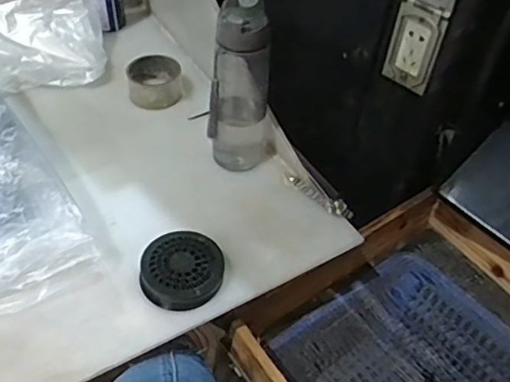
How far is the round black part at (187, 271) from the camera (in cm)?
69.0
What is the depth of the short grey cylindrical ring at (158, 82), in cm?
90.8
